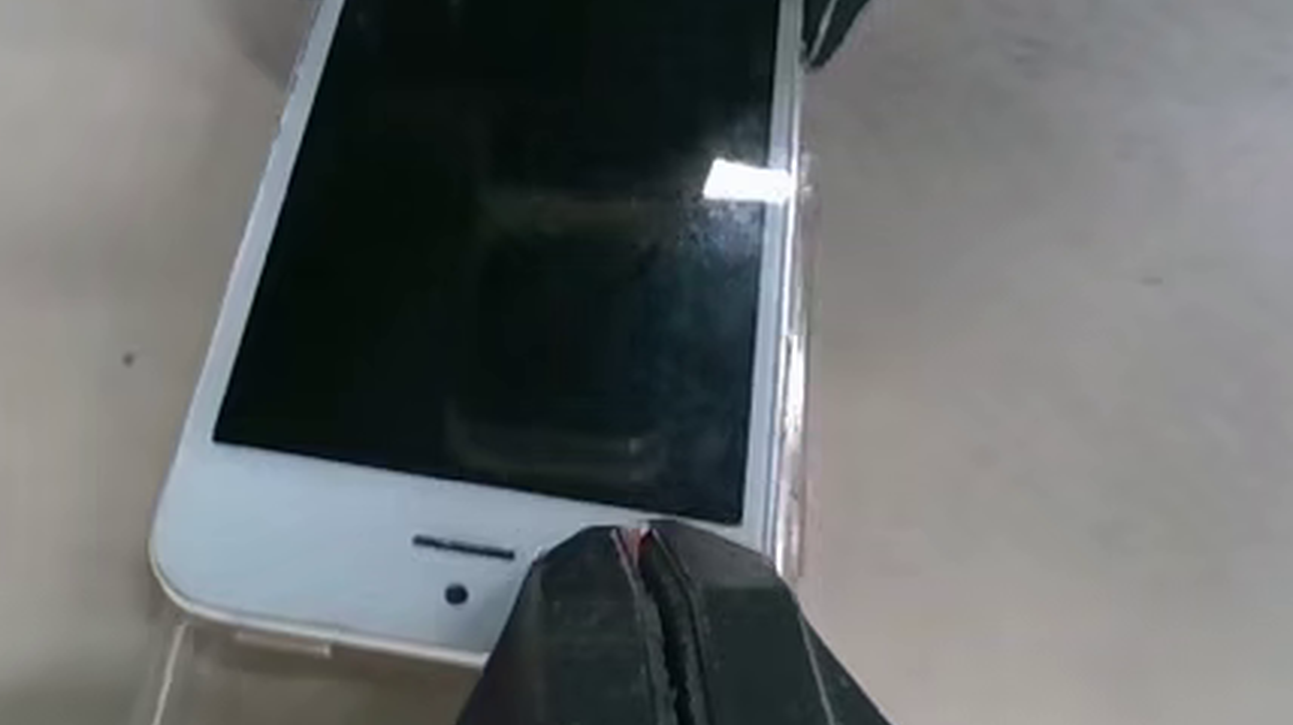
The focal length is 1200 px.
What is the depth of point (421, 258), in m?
0.118
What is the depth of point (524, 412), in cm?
11.1
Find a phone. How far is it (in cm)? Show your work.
Location: (503, 330)
Endpoints: (251, 215), (794, 244)
Size in pixels = sqrt((794 - 251)^2 + (244 - 215)^2) = 544 px
Physical size: about 5.5 cm
Depth = focal length * physical size / size in pixels = 1200 * 5.5 / 544 = 12.1 cm
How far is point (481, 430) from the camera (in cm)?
11.0
